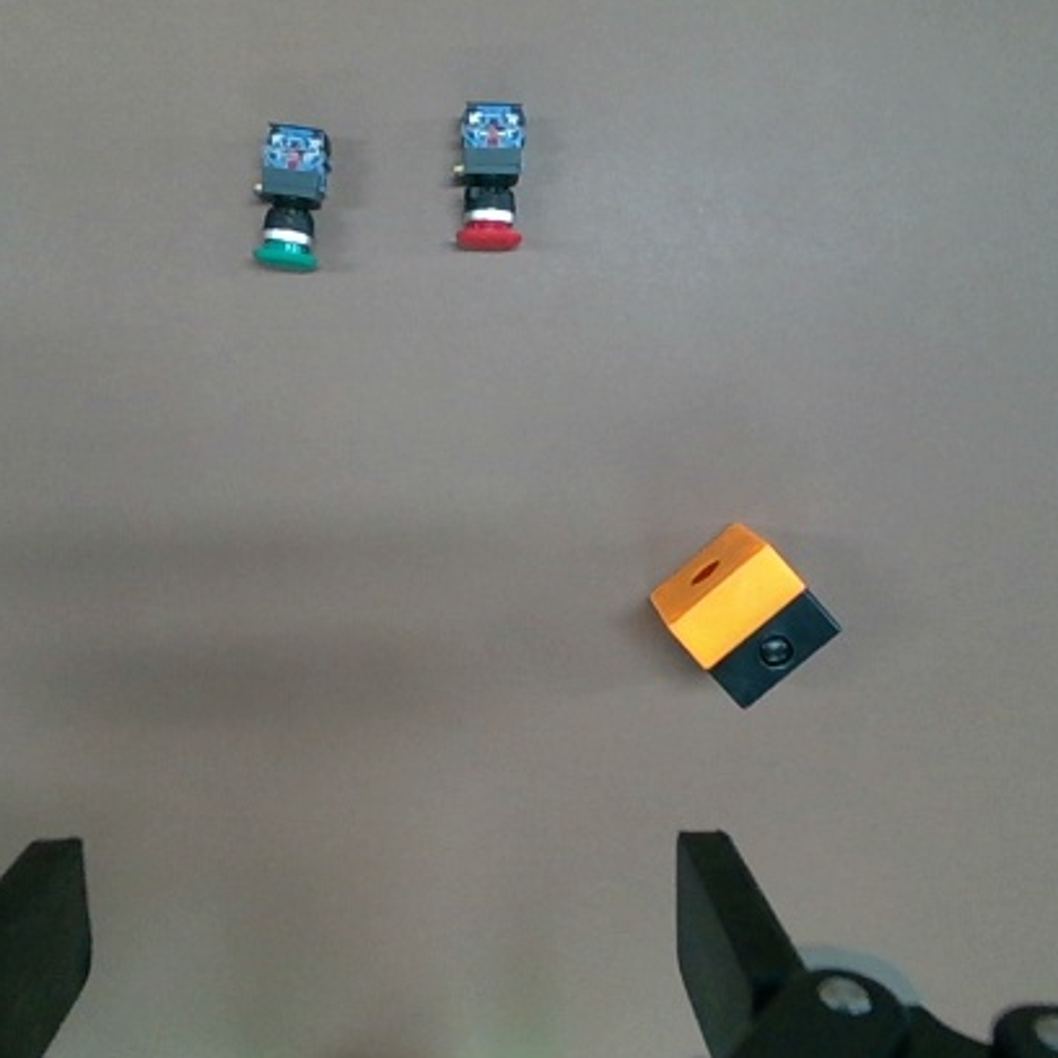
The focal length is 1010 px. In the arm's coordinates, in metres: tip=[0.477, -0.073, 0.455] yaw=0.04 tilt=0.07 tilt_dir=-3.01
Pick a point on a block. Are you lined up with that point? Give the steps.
Block: pixel (740, 610)
Where the gripper would land: (476, 491)
Error right in the image ≈ 0.146 m
Error up in the image ≈ -0.056 m
Image right, in the arm's axes = (cos(yaw), sin(yaw)) = (cos(0.04), sin(0.04)) = (0.999, 0.040)
Image up, in the arm's axes = (-sin(yaw), cos(yaw)) = (-0.040, 0.999)
Move = error right × image right + error up × image up = 0.146 × (0.999, 0.040) + (-0.056) × (-0.040, 0.999) = (0.148, -0.050) m
Goal = tip + move = (0.477, -0.073) + (0.148, -0.050) = (0.625, -0.123) m
Length of the move = √(0.148² + (-0.050)²) = 0.156 m
Lined up (within 0.02 m)? 0.156 ≥ 0.02, so no
